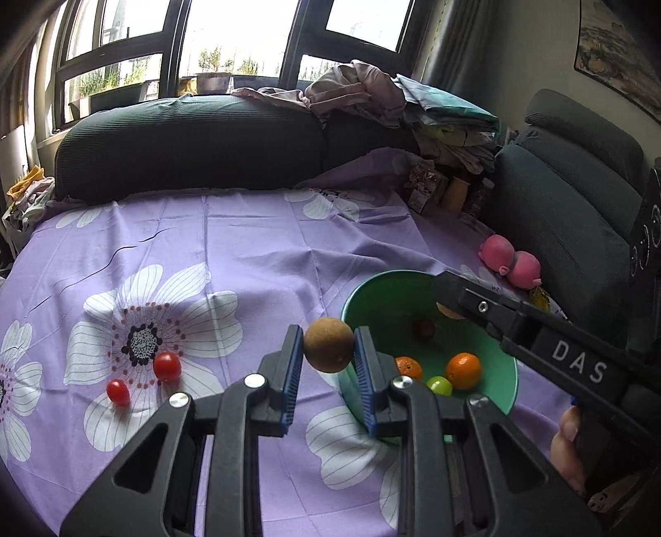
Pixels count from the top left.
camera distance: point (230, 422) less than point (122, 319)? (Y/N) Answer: Y.
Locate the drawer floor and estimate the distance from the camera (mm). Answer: Can't see any drawer floor.
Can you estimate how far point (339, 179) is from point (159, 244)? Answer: Approximately 421 millimeters.
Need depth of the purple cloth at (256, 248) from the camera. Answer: Approximately 373 millimeters.
